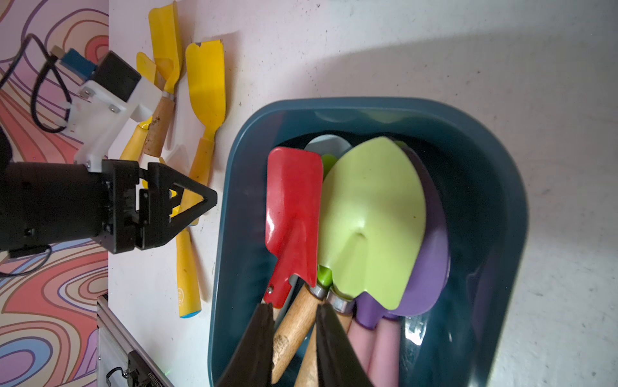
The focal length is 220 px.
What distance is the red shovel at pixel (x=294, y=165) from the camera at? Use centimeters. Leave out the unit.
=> 15.9
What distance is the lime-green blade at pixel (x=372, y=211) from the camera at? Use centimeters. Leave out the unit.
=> 13.4
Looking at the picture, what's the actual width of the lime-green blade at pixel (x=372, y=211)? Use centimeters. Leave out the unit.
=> 6.5
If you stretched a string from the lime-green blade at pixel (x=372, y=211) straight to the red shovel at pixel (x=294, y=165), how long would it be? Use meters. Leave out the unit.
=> 0.062
